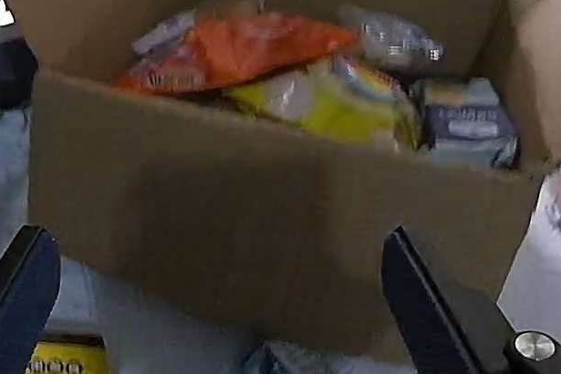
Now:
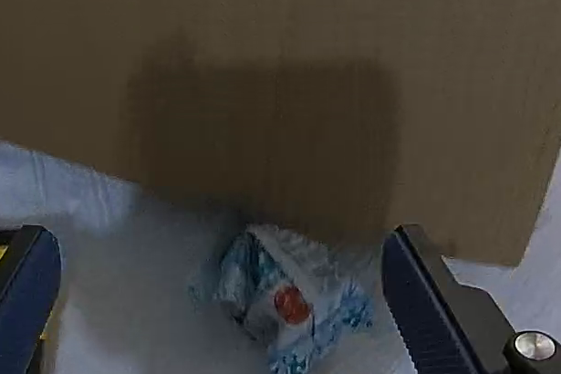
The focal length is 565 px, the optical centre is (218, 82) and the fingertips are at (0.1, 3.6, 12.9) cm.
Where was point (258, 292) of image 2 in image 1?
out of view
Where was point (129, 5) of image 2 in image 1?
[187, 176]
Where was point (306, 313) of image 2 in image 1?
out of view
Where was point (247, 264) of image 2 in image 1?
[264, 369]
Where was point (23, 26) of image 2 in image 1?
[97, 178]
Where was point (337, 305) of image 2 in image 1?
out of view
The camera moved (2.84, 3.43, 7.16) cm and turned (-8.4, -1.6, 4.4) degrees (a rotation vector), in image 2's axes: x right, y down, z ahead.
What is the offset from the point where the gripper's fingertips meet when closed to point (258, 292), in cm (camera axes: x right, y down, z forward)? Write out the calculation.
In image 1: out of view, so can't triangulate
Estimated depth ≈ 18.7 cm
Right of the camera ≈ 1.4 cm
Down from the camera ≈ 7.3 cm
From the fingertips = (right, down, depth) - fingertips = (1.4, 7.3, 18.7) - (0.1, 3.6, 12.9) = (1.3, 3.7, 5.8) cm
If I closed now, would that point be between the fingertips? no
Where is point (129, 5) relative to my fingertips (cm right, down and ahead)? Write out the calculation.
In image 1: (187, 176)
Lens distortion: small
Without the rotation = (187, 176) rotated by (8.4, 1.6, -4.4) degrees = (207, 94)
Parallax in y = 94 - 5 = 89 px
Pixels from centre = 94 - 82 = 12 px
Depth = (focal length · move down - pixels from centre · move ahead) / parallax = (565 · 3.43 - 12 · 7.16) / 89 = (1937.95 - 85.92) / 89 = 1852.03 / 89 = 20.8 cm
Right of the camera = (x - centre x) · depth / focal length = (129 - 218) · 20.8 / 565 = -3.3 cm
Down from the camera = (y - centre y) · depth / focal length = (5 - 82) · 20.8 / 565 = -2.8 cm
From the fingertips = (right, down, depth) - fingertips = (-3.3, -2.8, 20.8) - (0.1, 3.6, 12.9) = (-3.4, -6.4, 7.9) cm
If I closed now, would that point be between the fingertips? no
